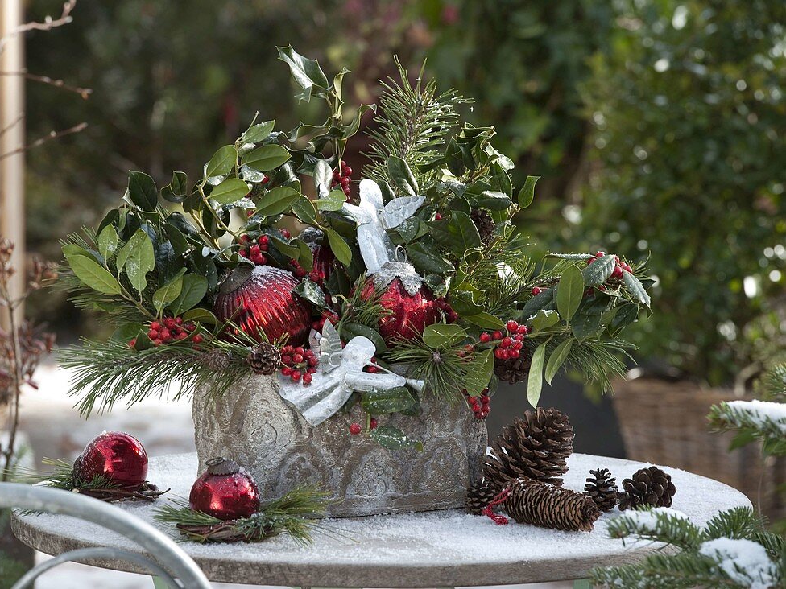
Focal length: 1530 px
Please tell me the depth of the table top as seen from the camera. (in metres) Just the number.
1.41

Work out how far the stone planter pot is from the camera's viewpoint. (in metres) Just the number.
1.49

Give me the range from the camera to pixel (335, 250). (in metres) Just the number.
1.50

Please tell me the depth of the pine cone at (549, 506) as seen from the camera. (in metres) Just the number.
1.44

